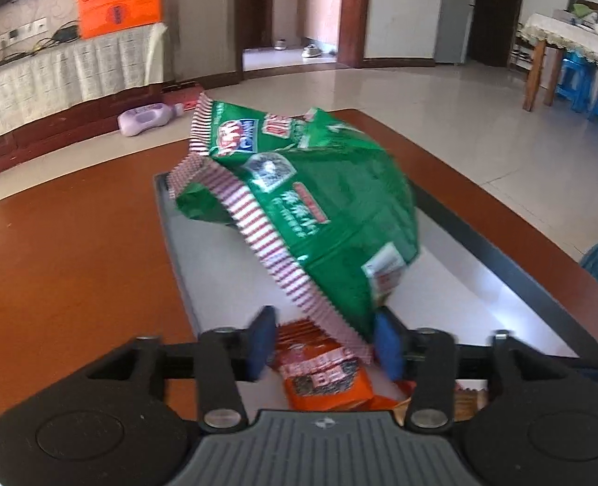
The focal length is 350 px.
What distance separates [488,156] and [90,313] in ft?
5.26

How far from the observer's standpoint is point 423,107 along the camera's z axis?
179.3 centimetres

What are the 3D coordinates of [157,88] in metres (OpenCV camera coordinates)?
(-0.702, -0.740, 1.500)

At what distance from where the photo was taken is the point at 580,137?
176.1 cm

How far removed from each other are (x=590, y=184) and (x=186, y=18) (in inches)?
91.58

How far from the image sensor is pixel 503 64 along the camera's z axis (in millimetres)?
3123

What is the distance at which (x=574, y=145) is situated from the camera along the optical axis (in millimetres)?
1629

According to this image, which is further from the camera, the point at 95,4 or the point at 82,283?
the point at 95,4

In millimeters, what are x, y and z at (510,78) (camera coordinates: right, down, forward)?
(2096, -1667, 2793)

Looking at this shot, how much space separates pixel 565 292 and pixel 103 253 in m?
0.33

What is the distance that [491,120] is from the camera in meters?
1.75

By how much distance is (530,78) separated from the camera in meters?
1.88

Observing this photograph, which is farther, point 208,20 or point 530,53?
point 530,53

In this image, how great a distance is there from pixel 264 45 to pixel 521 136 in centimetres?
252.6

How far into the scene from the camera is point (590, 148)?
5.384ft

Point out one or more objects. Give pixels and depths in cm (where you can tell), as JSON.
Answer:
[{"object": "dark-rimmed white tray", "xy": [505, 267]}, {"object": "green snack bag", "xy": [327, 210]}, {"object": "reddish-brown table", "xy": [61, 257], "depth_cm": 22.1}, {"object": "orange packet", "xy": [323, 376]}]

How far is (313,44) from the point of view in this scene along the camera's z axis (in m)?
2.91
